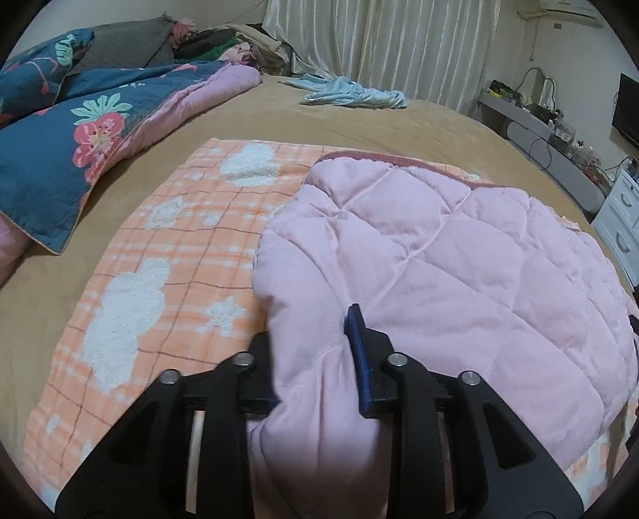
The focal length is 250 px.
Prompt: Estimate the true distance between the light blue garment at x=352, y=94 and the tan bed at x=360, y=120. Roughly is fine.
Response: 220 millimetres.

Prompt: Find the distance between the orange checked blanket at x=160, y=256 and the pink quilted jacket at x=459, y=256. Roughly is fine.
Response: 279 millimetres.

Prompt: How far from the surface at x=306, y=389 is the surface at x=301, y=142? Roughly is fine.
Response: 459 millimetres.

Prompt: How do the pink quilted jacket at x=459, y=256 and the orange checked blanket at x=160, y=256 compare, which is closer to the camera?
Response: The pink quilted jacket.

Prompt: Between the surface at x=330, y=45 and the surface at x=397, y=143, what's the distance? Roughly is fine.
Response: 2061 millimetres.

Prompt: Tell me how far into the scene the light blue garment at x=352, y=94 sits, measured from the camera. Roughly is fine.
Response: 729 millimetres.

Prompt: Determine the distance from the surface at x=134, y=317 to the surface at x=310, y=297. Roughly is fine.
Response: 187 millimetres.

